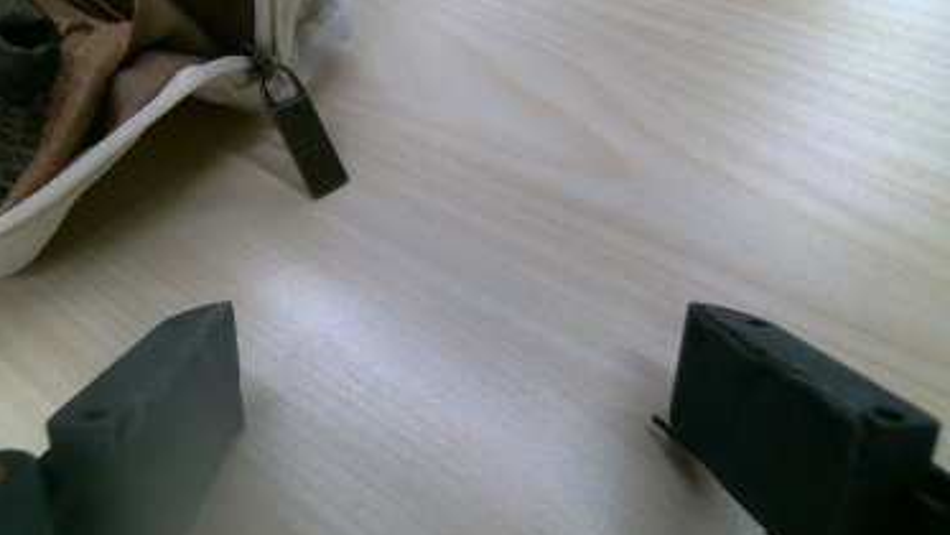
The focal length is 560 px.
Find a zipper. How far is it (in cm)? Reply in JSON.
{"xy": [291, 110], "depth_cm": 12.2}
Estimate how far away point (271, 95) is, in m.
0.12
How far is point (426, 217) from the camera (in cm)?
13.1
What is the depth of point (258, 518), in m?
0.10
